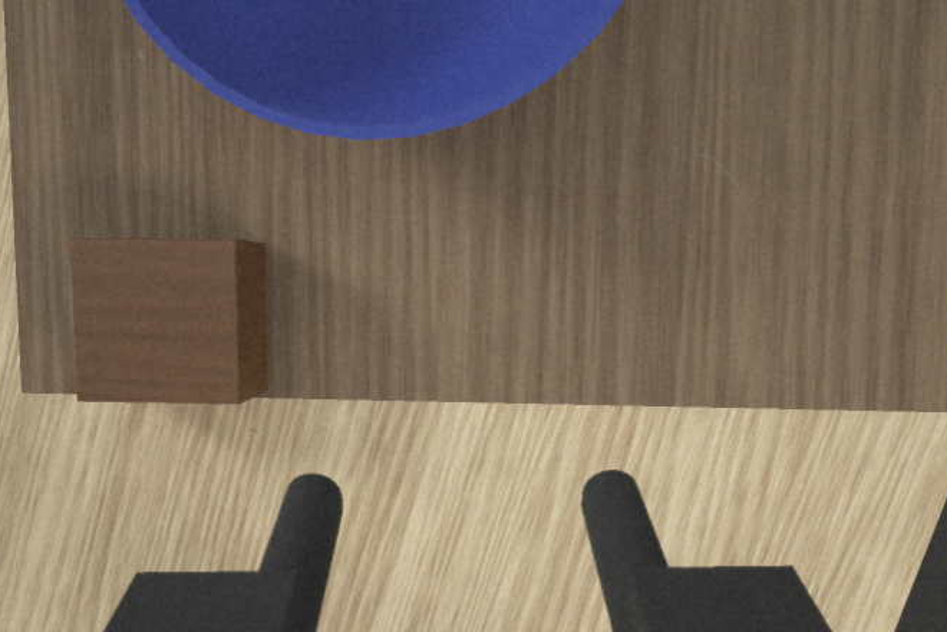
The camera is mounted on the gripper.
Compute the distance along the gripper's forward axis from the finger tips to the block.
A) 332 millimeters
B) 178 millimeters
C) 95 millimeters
C)
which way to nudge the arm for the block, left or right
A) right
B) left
B)
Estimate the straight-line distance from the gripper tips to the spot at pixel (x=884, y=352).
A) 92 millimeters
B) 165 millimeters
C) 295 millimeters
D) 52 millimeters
B)
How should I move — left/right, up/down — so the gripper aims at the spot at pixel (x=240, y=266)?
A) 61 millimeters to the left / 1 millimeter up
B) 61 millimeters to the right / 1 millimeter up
A)
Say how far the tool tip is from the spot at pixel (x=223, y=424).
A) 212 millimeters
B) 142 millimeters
B)
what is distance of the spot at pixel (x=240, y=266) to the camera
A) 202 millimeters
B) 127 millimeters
A)
